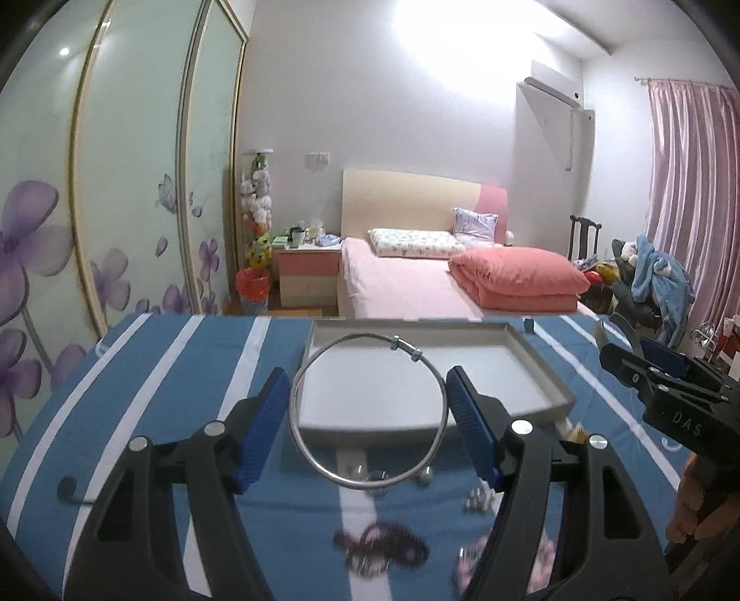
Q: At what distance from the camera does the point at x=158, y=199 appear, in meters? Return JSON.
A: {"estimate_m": 0.98}
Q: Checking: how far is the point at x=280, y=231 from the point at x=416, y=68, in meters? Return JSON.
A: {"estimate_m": 1.81}
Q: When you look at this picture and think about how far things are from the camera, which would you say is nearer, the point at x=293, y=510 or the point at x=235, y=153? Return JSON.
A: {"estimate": "point at x=293, y=510"}
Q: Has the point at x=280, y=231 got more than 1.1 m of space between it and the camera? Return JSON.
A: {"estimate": true}
